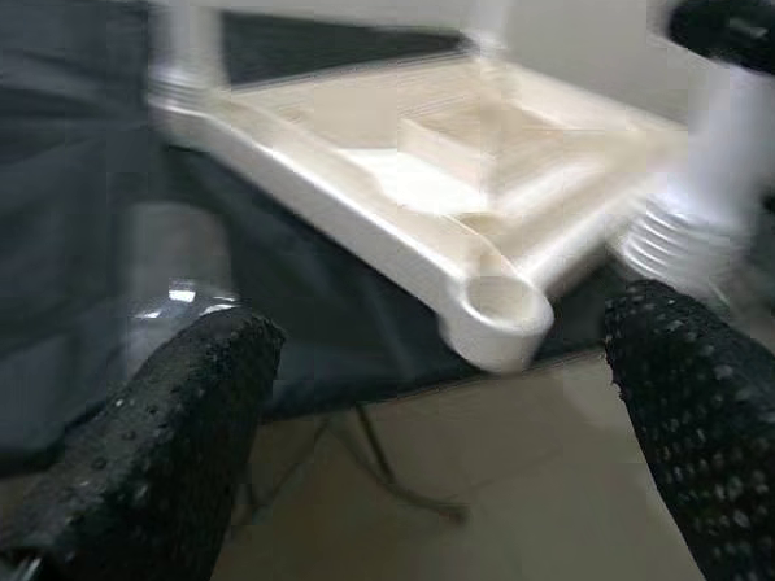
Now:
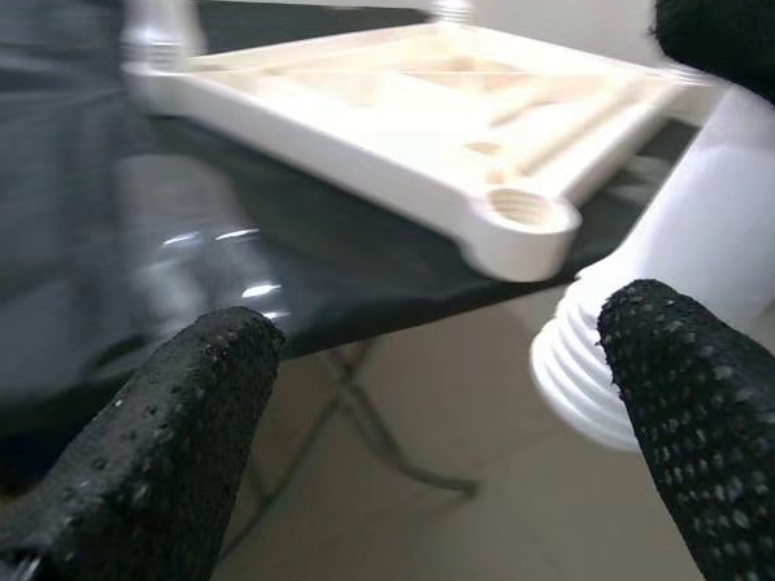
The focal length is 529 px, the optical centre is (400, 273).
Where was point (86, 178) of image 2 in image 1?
[95, 223]
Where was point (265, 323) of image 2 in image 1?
on the gripper
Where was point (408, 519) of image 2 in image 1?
[394, 540]
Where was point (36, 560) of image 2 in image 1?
on the gripper
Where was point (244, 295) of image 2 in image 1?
hidden
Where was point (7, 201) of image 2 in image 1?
[18, 246]
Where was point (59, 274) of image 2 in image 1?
[53, 331]
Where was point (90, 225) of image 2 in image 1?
[90, 277]
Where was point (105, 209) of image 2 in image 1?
[108, 260]
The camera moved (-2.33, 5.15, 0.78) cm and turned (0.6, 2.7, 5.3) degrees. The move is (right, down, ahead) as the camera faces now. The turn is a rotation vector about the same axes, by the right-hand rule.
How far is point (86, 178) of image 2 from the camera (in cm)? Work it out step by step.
Match in image 1: (95, 223)
Lens distortion: small
With the camera's turn undone = (95, 223) rotated by (-0.6, -2.7, -5.3) degrees = (58, 258)
Disparity in y = 258 - 178 = 80 px
Pixels from centre = 258 - 273 = -15 px
Depth = (focal length * move down - pixels from centre * move ahead) / disparity = (529 * 5.15 - (-15) * 0.78) / 80 = (2724.35 - (-11.7)) / 80 = 2736.05 / 80 = 34.2 cm
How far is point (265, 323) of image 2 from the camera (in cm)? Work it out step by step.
Match in image 1: it moves with the camera, so can't triangulate
Depth ~ 9.3 cm
